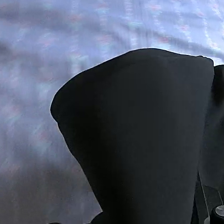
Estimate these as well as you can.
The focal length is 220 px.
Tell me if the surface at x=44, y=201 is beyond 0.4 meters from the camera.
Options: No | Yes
No
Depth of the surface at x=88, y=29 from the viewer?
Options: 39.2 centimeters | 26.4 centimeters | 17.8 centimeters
39.2 centimeters
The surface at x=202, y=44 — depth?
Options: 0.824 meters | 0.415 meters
0.415 meters
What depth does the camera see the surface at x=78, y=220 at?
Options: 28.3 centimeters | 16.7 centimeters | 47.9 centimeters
28.3 centimeters
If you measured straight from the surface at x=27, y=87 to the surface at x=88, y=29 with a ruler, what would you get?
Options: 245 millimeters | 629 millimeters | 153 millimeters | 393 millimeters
153 millimeters
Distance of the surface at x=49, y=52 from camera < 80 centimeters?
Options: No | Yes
Yes
